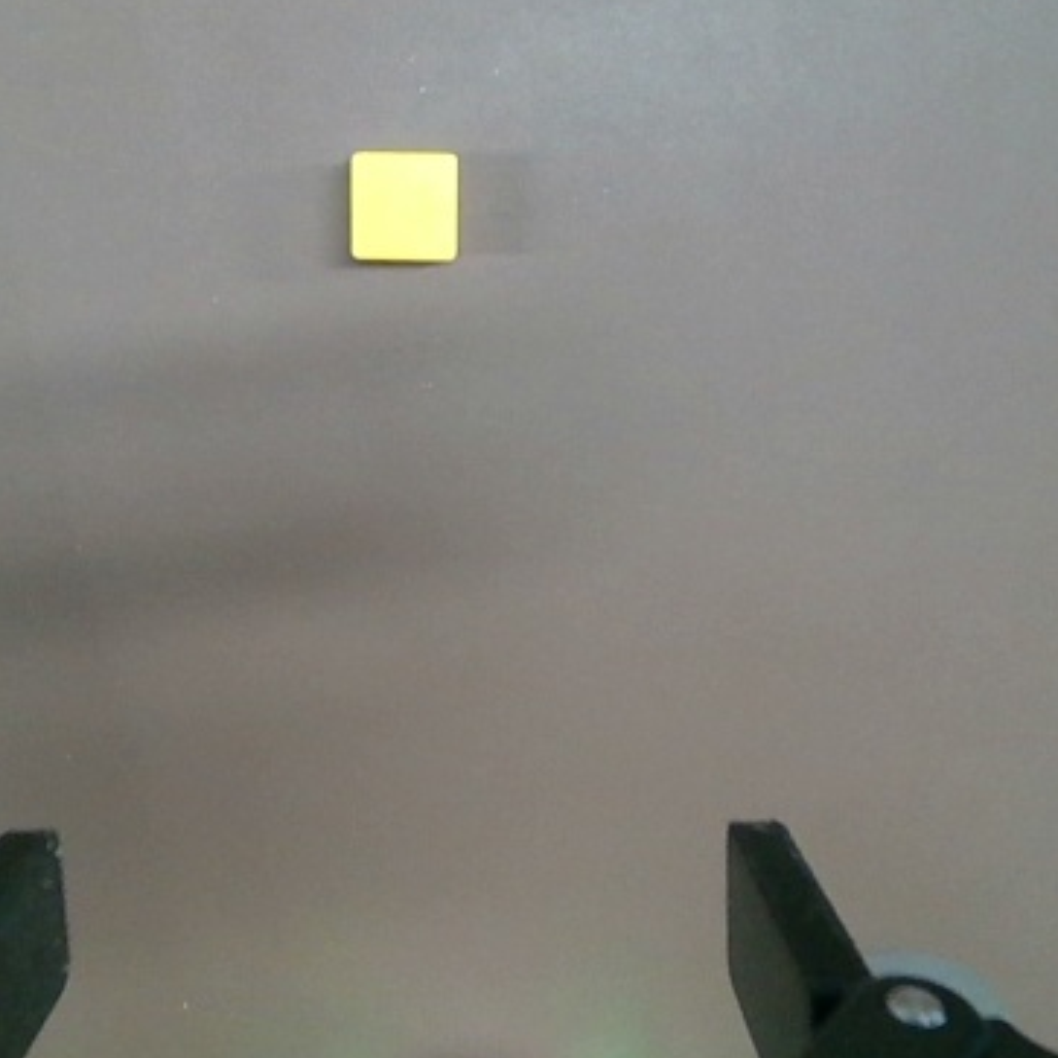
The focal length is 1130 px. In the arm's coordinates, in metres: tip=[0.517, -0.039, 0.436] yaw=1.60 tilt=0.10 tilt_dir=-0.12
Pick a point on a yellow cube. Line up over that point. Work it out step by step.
Yellow cube: at (400, 187)
Spot straight below the gripper: (453, 364)
Offset right in the image: about -0.023 m
Offset up in the image: about 0.091 m
Image right, in the arm's axes = (cos(yaw), sin(yaw)) = (cos(1.60), sin(1.60)) = (-0.029, 1.000)
Image up, in the arm's axes = (-sin(yaw), cos(yaw)) = (-1.000, -0.029)
Move = offset right * image right + offset up * image up = -0.023 * (-0.029, 1.000) + 0.091 * (-1.000, -0.029) = (-0.090, -0.026) m
New position = tip + move = (0.517, -0.039) + (-0.090, -0.026) = (0.427, -0.065) m
Distance to move = sqrt((-0.090)^2 + (-0.026)^2) = 0.094 m
Lined up to begin with (within 0.02 m)? 0.094 >= 0.02, so no
